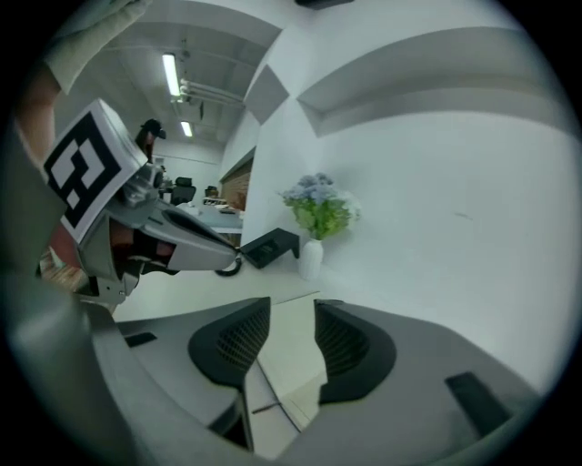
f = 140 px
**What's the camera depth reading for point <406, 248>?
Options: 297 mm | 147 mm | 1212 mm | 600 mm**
297 mm

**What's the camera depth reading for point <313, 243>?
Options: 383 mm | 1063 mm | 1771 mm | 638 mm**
383 mm

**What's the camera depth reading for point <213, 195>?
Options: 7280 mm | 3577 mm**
3577 mm

